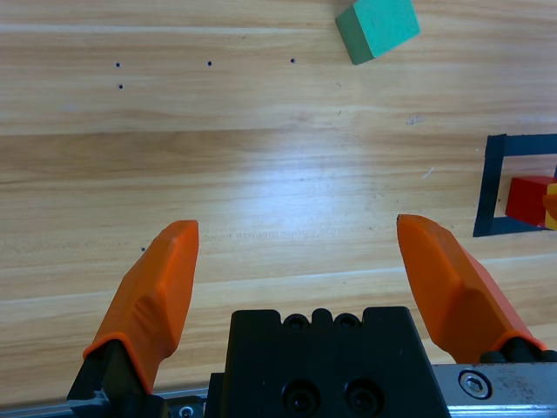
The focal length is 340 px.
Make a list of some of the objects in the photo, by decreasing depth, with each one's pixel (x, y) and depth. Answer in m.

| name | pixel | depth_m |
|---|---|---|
| red block | [525, 204] | 0.325 |
| yellow block | [550, 223] | 0.300 |
| green block | [369, 30] | 0.243 |

